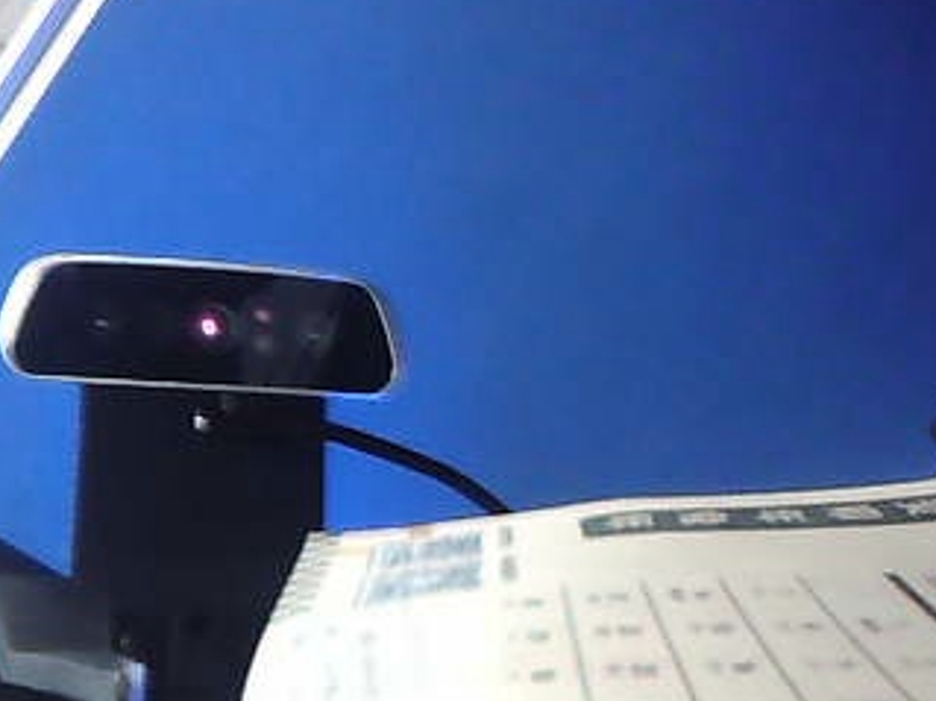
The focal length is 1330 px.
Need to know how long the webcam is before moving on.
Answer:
7.3 cm or so.
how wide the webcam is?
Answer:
Probably around 2.3 cm.
